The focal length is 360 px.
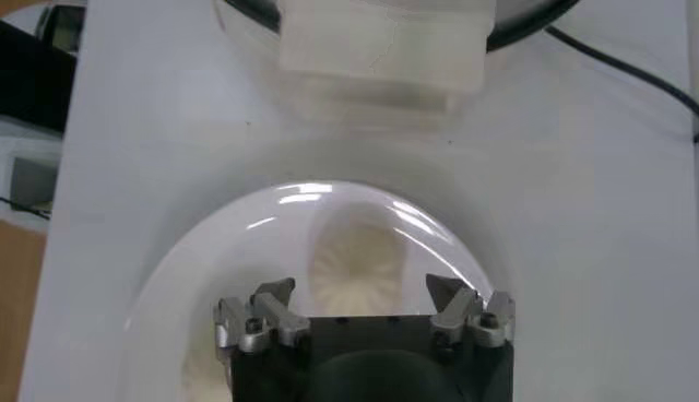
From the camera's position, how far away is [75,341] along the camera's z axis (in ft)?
0.981

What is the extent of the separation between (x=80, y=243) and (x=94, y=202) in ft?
0.120

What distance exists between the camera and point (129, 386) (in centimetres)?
27.5

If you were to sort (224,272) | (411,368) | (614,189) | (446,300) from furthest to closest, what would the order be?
(614,189), (224,272), (446,300), (411,368)

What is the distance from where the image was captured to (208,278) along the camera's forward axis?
298 millimetres

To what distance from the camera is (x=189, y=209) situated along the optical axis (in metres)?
0.319

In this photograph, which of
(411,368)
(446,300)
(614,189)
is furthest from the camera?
(614,189)

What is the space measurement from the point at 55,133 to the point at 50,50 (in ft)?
0.549

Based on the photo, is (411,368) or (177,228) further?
(177,228)

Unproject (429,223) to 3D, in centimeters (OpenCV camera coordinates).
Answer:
(6.6, 1.4, 30.7)

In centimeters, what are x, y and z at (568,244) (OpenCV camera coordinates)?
(20.3, 3.4, 33.6)

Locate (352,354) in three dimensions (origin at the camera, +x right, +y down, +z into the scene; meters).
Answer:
(0.000, 0.058, 0.141)

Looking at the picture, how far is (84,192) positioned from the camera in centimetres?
31.5

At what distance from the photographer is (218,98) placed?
13.11 inches

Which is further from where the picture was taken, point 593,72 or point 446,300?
point 593,72

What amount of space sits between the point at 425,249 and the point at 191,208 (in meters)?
0.209

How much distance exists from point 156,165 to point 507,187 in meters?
0.323

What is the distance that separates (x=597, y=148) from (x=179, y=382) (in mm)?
436

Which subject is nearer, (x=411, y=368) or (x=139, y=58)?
(x=411, y=368)

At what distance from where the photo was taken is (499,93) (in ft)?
1.153

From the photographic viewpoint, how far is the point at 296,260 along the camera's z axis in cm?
31.2

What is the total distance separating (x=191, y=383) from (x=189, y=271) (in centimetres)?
9.2

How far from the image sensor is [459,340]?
0.504 ft
